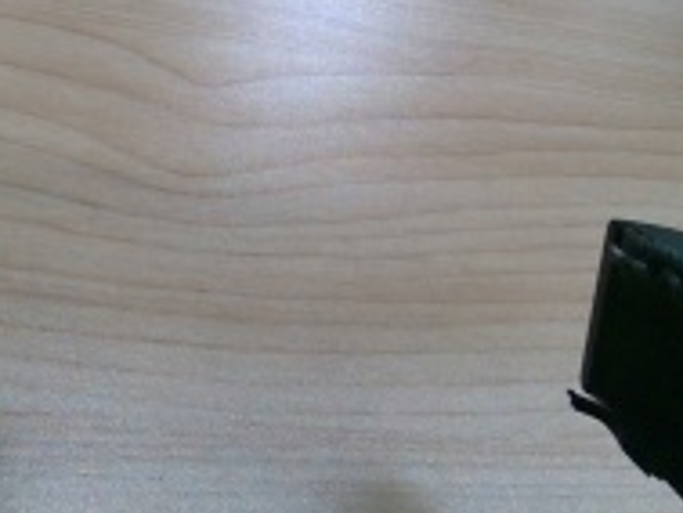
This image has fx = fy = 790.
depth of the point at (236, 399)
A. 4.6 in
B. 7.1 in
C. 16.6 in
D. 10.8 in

A. 4.6 in

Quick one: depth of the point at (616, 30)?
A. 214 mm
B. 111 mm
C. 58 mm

A. 214 mm

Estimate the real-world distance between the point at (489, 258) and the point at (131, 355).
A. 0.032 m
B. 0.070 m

B. 0.070 m

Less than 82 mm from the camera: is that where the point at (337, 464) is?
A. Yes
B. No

B. No

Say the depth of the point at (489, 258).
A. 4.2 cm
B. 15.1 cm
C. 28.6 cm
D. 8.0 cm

B. 15.1 cm

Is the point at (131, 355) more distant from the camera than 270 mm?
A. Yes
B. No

B. No

